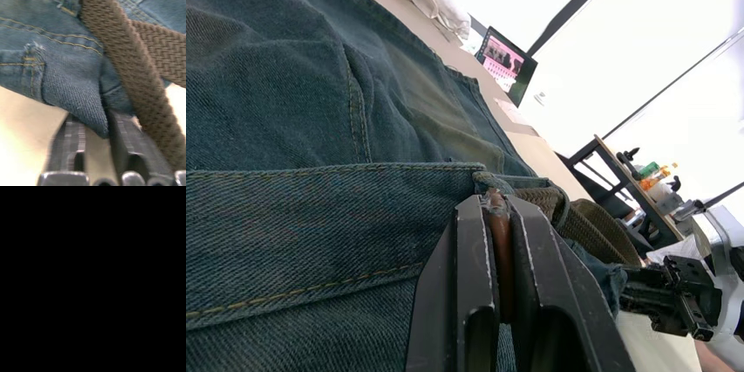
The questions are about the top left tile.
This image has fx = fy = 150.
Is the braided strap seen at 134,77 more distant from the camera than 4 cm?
yes
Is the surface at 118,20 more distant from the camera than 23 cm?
no
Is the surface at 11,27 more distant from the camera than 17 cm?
no
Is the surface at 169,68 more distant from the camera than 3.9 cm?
yes
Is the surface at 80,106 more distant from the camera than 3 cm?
yes
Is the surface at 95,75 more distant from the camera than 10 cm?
no
